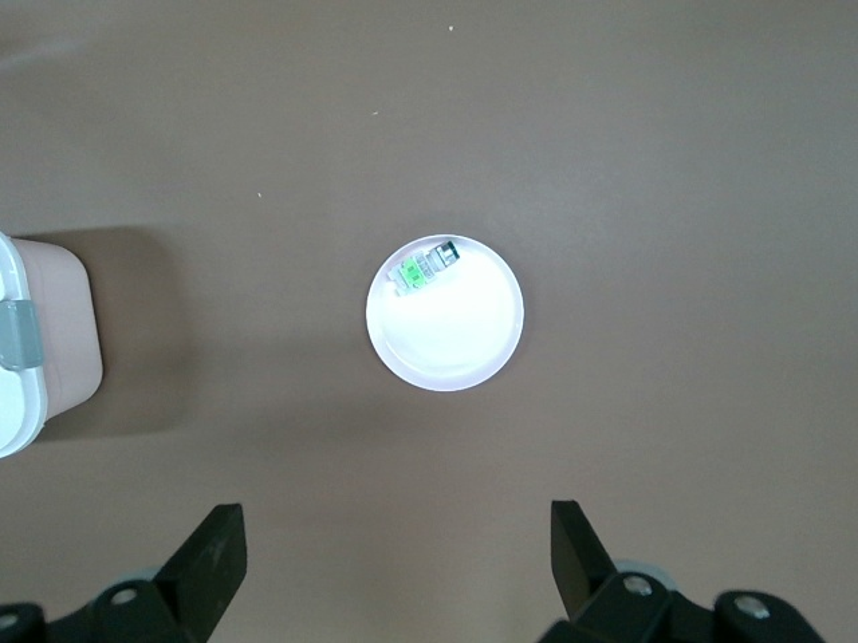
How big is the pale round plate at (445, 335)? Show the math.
True span: about 18.4 cm
Edge pixels: (366, 312), (523, 312)
Span in pixels = 523 - 366 = 157 px
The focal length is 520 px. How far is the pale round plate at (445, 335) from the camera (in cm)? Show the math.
Distance = focal length * true span / span in pixels = 520 * 18.4 / 157 = 60.9 cm
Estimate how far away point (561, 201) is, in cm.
60.6
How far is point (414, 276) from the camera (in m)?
0.593
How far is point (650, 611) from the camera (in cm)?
9.6
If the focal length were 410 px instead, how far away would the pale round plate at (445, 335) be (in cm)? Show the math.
Distance = focal length * true span / span in pixels = 410 * 18.4 / 157 = 48.1 cm
